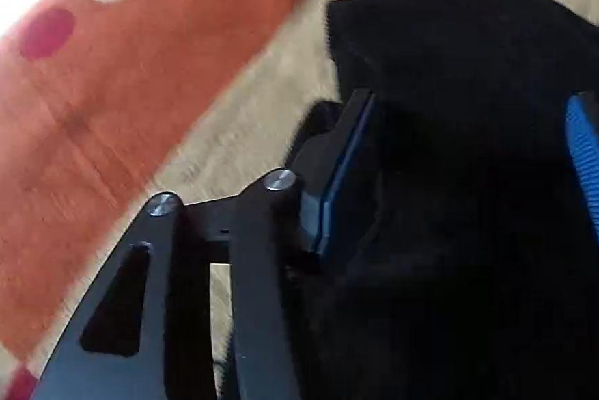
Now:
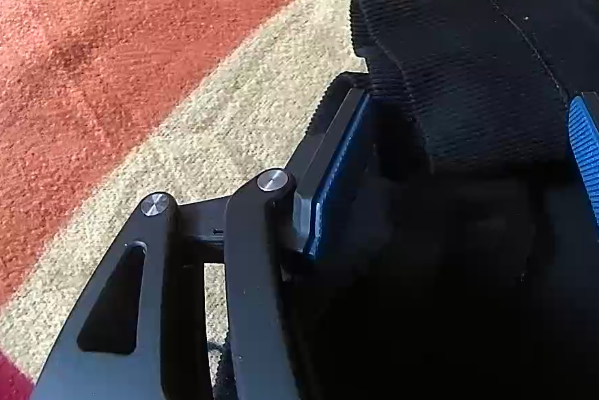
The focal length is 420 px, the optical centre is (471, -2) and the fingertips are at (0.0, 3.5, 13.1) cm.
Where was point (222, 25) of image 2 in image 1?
[200, 85]
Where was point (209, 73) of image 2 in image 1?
[193, 130]
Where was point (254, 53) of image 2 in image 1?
[230, 108]
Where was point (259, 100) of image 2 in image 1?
[238, 151]
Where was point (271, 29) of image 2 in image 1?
[244, 84]
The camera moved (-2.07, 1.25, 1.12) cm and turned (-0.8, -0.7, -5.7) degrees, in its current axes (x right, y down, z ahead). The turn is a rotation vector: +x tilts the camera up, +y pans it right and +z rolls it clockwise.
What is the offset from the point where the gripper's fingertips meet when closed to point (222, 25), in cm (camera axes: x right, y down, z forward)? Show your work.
Match in image 1: (200, 85)
Lens distortion: too large to triangulate
Depth ≈ 13.0 cm
Right of the camera ≈ -8.9 cm
Down from the camera ≈ 1.0 cm
From the fingertips = (right, down, depth) - fingertips = (-8.9, 1.0, 13.0) - (0.0, 3.5, 13.1) = (-8.9, -2.5, -0.1) cm
Is that point where the fingertips would close? no
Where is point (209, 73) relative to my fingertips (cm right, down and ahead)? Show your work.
Match in image 1: (193, 130)
Lens distortion: too large to triangulate
Depth ≈ 11.7 cm
Right of the camera ≈ -8.6 cm
Down from the camera ≈ 2.5 cm
From the fingertips = (right, down, depth) - fingertips = (-8.6, 2.5, 11.7) - (0.0, 3.5, 13.1) = (-8.6, -1.0, -1.4) cm
Is that point where the fingertips would close? no
